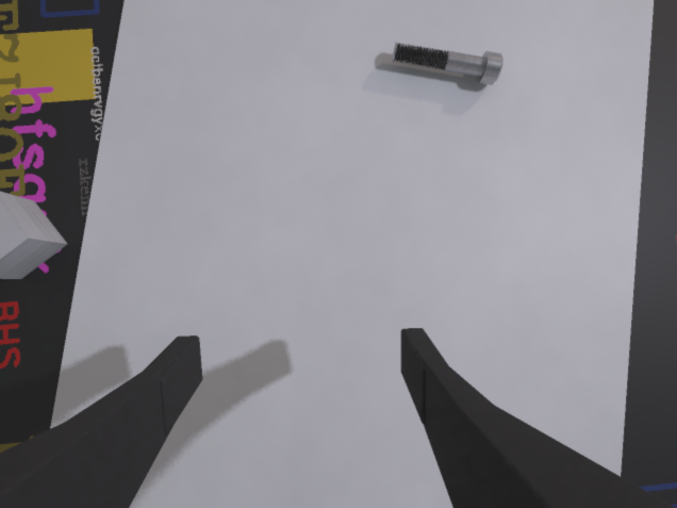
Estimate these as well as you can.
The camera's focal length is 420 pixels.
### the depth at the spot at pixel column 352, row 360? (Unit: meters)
0.212 m

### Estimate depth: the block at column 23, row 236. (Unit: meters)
0.186 m

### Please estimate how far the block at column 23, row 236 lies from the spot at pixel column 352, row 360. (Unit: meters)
0.162 m

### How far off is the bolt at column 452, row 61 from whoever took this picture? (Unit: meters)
0.213 m

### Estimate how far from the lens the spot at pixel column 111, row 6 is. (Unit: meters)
0.224 m

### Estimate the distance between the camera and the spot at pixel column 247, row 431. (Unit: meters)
0.208 m

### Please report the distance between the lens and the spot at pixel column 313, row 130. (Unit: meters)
0.220 m

